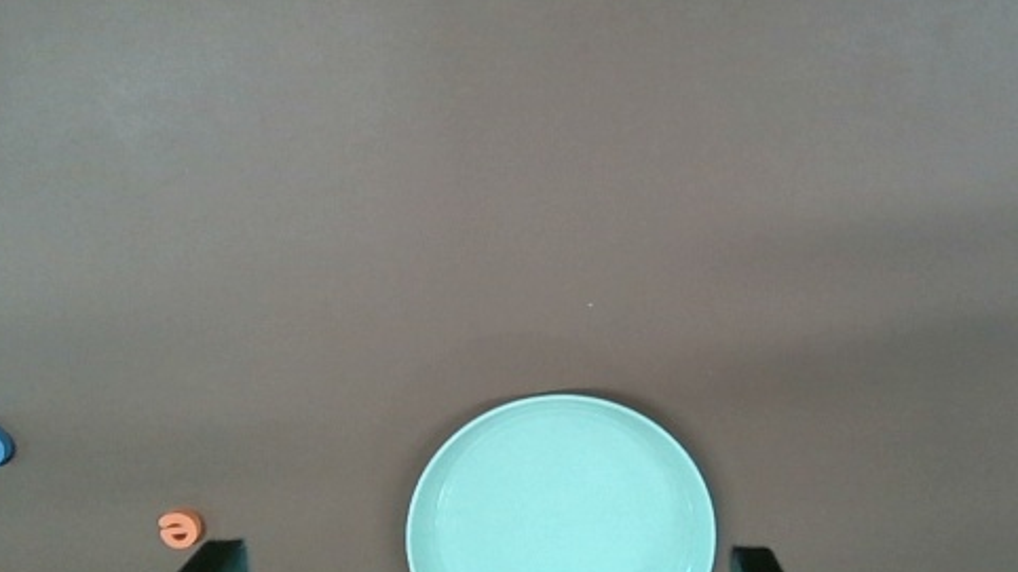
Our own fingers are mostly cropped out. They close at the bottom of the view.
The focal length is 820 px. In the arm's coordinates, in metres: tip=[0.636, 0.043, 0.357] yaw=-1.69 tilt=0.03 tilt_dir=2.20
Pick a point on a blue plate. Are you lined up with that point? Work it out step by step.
Blue plate: pixel (560, 518)
Where the gripper would land: (539, 284)
Error right in the image ≈ 0.012 m
Error up in the image ≈ -0.158 m
Image right, in the arm's axes = (cos(yaw), sin(yaw)) = (cos(-1.69), sin(-1.69)) = (-0.119, -0.993)
Image up, in the arm's axes = (-sin(yaw), cos(yaw)) = (0.993, -0.119)
Move = error right × image right + error up × image up = 0.012 × (-0.119, -0.993) + (-0.158) × (0.993, -0.119) = (-0.158, 0.007) m
New position = tip + move = (0.636, 0.043) + (-0.158, 0.007) = (0.478, 0.050) m
Length of the move = √((-0.158)² + 0.007²) = 0.158 m
Lined up (within 0.02 m)? 0.158 ≥ 0.02, so no
